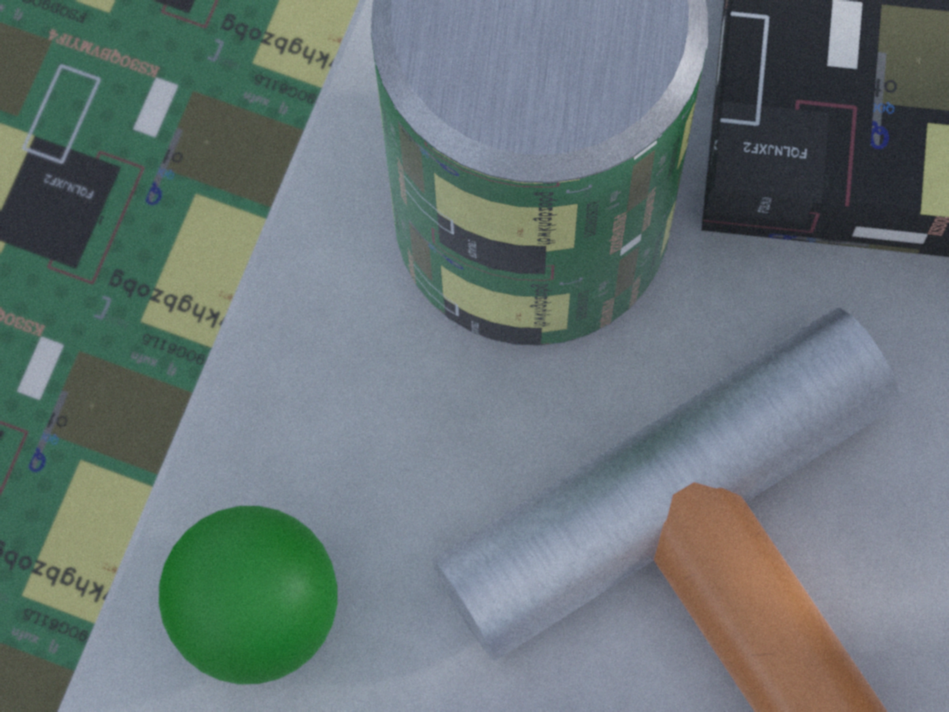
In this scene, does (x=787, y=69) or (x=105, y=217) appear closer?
(x=787, y=69)

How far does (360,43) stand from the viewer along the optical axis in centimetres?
62.4

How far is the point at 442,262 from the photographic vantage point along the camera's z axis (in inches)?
22.01

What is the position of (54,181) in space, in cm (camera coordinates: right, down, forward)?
(-25.9, -10.8, 157.2)

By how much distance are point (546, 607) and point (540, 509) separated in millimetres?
22

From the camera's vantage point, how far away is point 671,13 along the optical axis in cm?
49.3

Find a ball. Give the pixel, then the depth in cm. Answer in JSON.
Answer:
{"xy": [247, 595], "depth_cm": 54.6}

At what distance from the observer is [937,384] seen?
59.8 cm

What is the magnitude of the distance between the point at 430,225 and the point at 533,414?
7.4 centimetres

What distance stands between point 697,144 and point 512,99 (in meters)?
0.135

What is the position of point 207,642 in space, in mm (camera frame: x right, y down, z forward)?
(-58, 62, 550)

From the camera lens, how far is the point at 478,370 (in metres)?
0.601

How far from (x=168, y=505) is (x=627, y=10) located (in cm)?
17.4

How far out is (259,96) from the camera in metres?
1.585

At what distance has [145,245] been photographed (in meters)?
1.560

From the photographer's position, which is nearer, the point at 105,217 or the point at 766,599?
the point at 766,599

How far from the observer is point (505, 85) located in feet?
1.606

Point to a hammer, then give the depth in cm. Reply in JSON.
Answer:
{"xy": [695, 522], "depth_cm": 56.4}

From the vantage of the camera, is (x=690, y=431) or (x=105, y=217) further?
(x=105, y=217)
